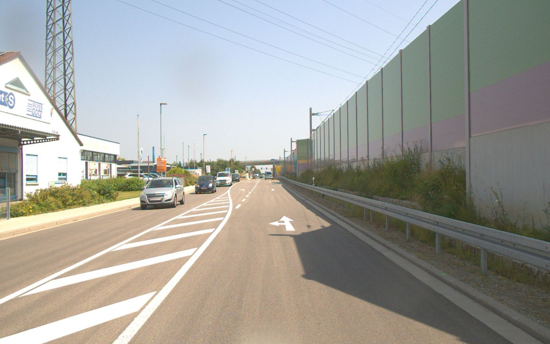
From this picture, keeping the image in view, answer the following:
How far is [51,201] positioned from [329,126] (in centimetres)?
3151

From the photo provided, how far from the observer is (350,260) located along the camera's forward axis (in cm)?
904

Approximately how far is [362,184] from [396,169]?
205 cm

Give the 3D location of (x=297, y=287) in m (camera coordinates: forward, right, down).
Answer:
(6.91, 0.32, 1.53)

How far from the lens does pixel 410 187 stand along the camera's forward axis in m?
17.7

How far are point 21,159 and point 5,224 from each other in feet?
53.6

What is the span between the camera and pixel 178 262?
28.3 feet

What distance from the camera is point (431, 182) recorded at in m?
14.5

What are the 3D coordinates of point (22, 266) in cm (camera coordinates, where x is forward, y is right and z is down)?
(893, -451, 161)

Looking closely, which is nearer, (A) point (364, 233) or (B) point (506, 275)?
(B) point (506, 275)

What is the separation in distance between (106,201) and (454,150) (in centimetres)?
2034

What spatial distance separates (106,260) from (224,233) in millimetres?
4194

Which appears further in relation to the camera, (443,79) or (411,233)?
(443,79)

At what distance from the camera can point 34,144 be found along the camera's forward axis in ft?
108

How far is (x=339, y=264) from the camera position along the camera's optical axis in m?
8.64

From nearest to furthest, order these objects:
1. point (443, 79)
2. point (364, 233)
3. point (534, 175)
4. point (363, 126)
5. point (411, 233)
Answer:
point (534, 175) → point (411, 233) → point (364, 233) → point (443, 79) → point (363, 126)

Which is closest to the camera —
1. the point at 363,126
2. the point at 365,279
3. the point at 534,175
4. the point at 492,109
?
the point at 365,279

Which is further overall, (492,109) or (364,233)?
(364,233)

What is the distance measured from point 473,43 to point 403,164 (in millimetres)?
7687

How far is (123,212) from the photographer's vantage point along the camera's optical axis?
2222 cm

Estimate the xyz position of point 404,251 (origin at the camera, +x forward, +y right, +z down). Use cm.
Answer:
(978, 256, 150)

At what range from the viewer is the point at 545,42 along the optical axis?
873cm

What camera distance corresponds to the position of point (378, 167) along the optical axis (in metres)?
23.1
